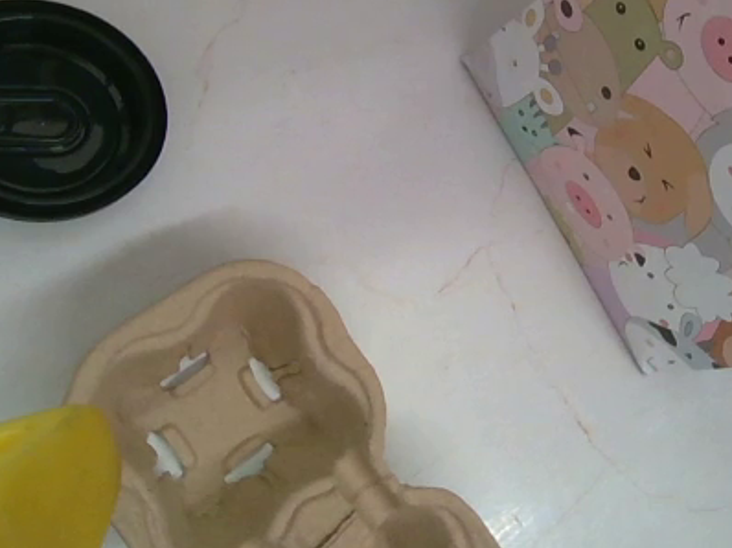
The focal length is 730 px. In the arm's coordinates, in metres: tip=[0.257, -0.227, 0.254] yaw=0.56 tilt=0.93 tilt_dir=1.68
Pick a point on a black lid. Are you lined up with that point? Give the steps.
Black lid: at (32, 109)
Spot straight below the gripper: (178, 442)
Offset right in the picture ~ -0.074 m
Offset up in the picture ~ 0.125 m
Picture right, in the arm's axes = (cos(yaw), sin(yaw)) = (cos(0.56), sin(0.56)) = (0.847, 0.531)
Picture up, in the arm's axes = (-sin(yaw), cos(yaw)) = (-0.531, 0.847)
Move = offset right * picture right + offset up * picture up = -0.074 * (0.847, 0.531) + 0.125 * (-0.531, 0.847) = (-0.129, 0.067) m
Target = tip + move = (0.257, -0.227) + (-0.129, 0.067) = (0.128, -0.160) m
Length of the move = sqrt((-0.129)**2 + 0.067**2) = 0.145 m
Lined up (within 0.02 m)? 0.145 >= 0.02, so no
